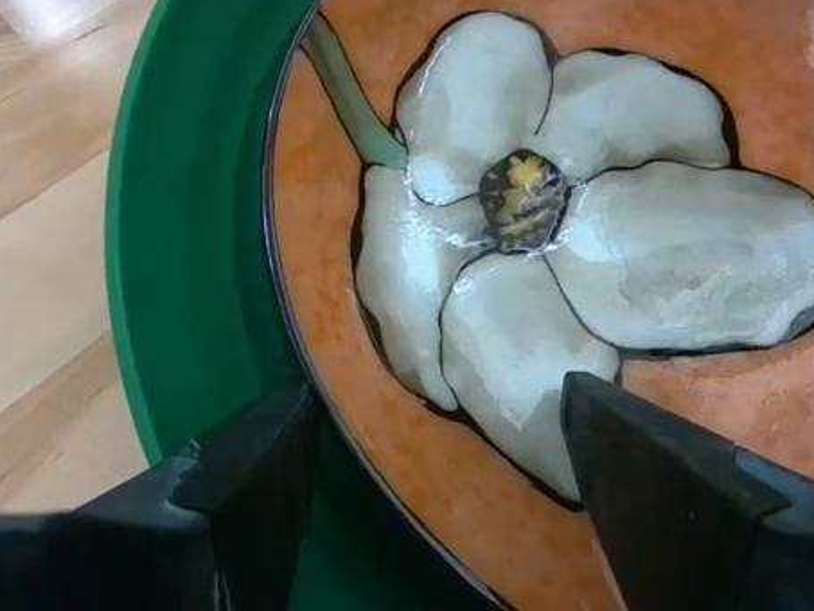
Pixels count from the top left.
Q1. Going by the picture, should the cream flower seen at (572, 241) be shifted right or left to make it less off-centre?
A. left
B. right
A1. A

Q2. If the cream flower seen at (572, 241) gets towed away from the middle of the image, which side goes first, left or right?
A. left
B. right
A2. B

